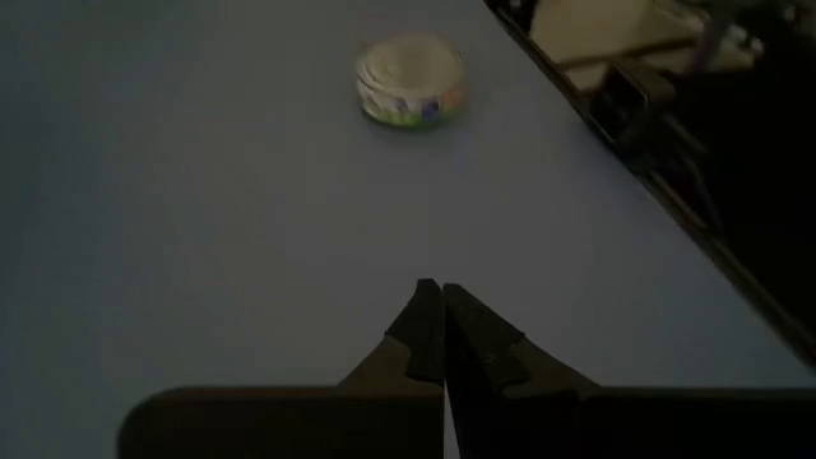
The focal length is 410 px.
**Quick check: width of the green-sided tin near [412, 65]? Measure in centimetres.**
7.8 centimetres.

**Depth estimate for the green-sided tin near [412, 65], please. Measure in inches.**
12.5 inches.

